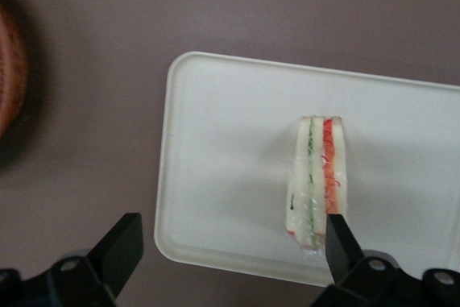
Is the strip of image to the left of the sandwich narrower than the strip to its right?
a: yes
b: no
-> b: no
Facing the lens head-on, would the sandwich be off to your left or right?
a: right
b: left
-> b: left
